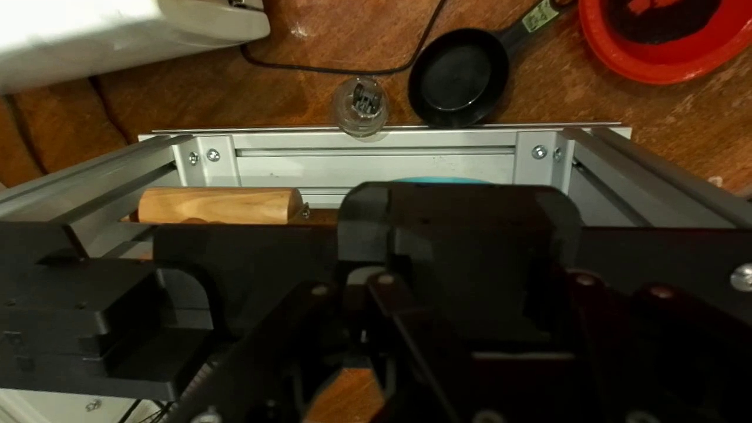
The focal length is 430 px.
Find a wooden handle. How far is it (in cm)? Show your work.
Position in the image: (220, 204)
Opposite edges: (139, 204), (302, 206)
Apparent span = √((302 - 139)² + (206 - 204)²) = 163 px
Actual span ≈ 11.9 cm
Distance from the camera = focal length × actual span / apparent span = 430 × 11.9 / 163 = 31.4 cm
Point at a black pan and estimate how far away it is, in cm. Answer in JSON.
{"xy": [459, 78], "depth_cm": 41.4}
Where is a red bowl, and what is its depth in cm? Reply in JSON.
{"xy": [664, 68], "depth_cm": 35.4}
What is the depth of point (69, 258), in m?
0.216
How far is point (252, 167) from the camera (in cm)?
43.0
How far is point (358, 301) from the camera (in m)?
0.123
